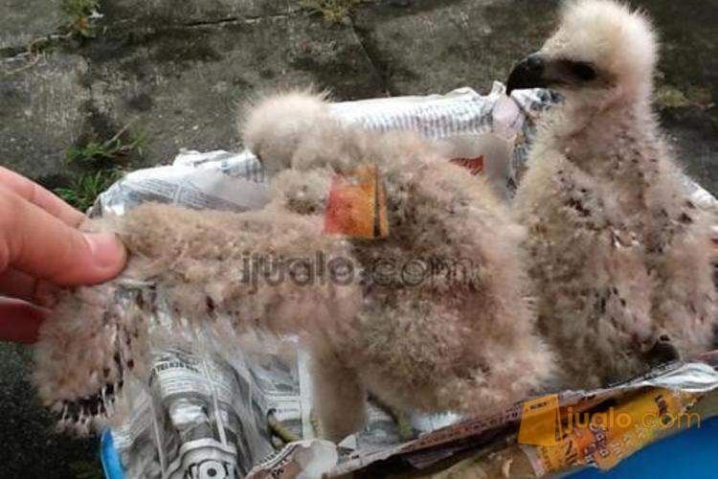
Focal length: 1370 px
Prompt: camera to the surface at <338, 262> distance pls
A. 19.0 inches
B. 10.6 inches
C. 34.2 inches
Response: C.

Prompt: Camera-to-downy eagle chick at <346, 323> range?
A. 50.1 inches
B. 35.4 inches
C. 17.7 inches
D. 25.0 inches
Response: B.

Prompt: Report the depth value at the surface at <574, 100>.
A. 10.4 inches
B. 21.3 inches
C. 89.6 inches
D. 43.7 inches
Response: D.

